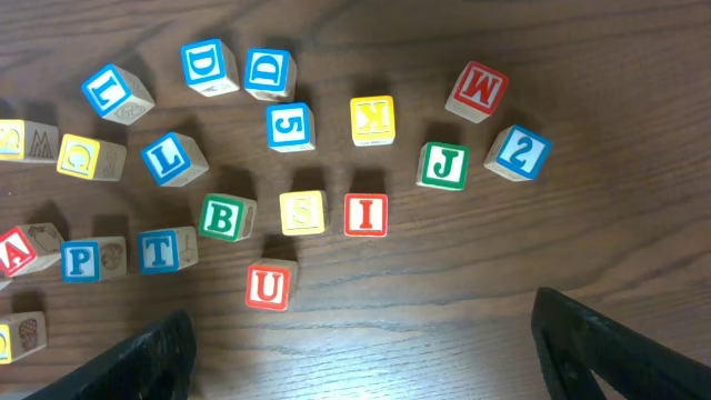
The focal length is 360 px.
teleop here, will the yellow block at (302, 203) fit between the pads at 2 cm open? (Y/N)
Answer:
N
